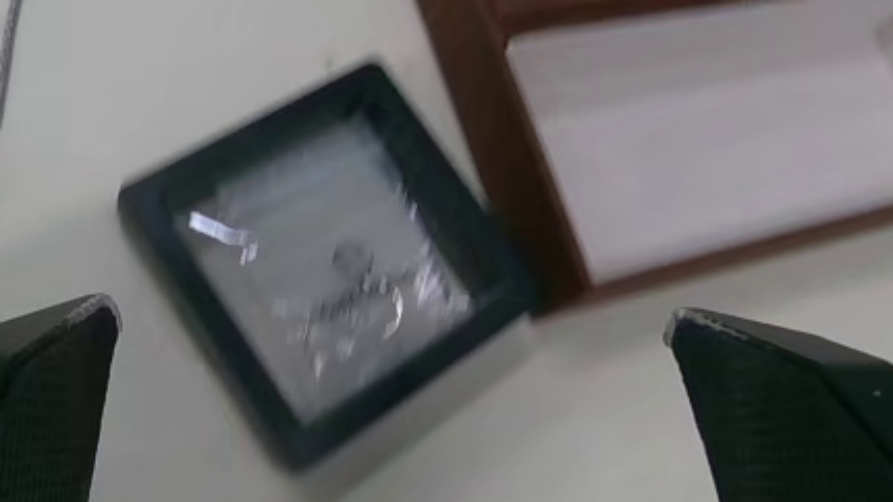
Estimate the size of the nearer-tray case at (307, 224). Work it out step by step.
Real size ≈ 6.8 cm
Edges: (243, 125), (415, 392)
Size in pixels = sqrt((415 - 243)^2 + (392 - 125)^2) = 318 px
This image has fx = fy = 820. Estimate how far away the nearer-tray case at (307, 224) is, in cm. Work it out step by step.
Depth = focal length * real size / size in pixels = 820 * 6.8 / 318 = 17.5 cm
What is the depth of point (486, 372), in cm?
19.3
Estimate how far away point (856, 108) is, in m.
0.240
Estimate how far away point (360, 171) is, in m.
0.187
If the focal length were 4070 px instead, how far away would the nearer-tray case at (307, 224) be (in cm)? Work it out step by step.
Depth = focal length * real size / size in pixels = 4070 * 6.8 / 318 = 87.0 cm
